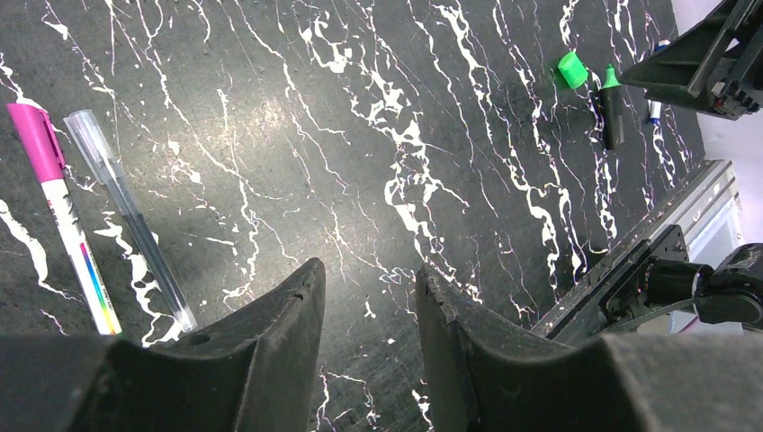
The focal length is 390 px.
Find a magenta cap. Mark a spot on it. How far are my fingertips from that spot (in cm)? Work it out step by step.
Where the fingertips would meet: pixel (368, 266), depth ≈ 14.9 cm
Magenta cap: pixel (30, 117), depth ≈ 20.1 cm
Ahead = object depth − fingertip depth = 20.1 − 14.9 = 5.2 cm
Right of the fingertips ≈ -17.8 cm
Down from the fingertips ≈ -7.1 cm
Distance = √(ahead² + right² + down²) = √(5.2² + (-17.8)² + (-7.1)²) = 19.9 cm
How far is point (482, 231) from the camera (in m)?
0.372
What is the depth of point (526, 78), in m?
0.397
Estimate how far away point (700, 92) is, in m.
0.364
